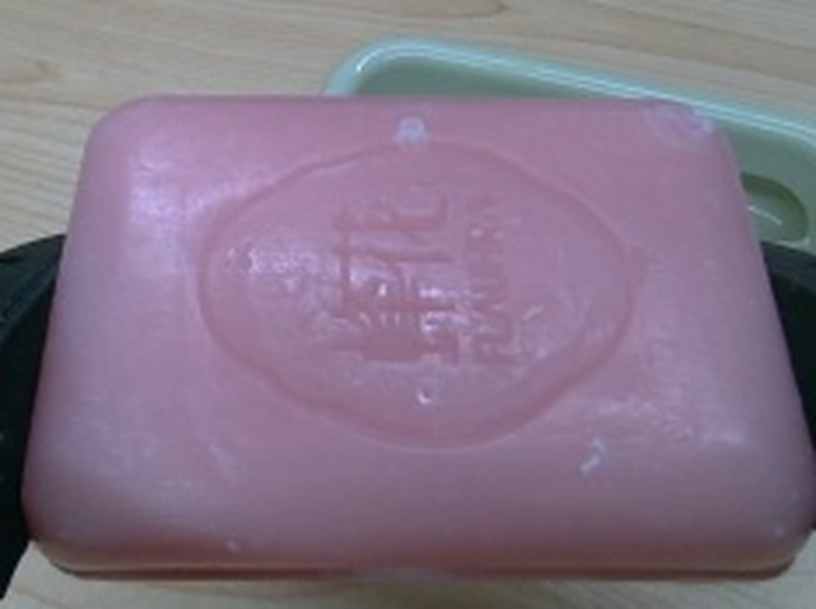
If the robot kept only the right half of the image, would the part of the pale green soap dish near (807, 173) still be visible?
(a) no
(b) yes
b

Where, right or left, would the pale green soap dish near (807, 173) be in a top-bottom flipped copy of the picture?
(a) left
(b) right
b

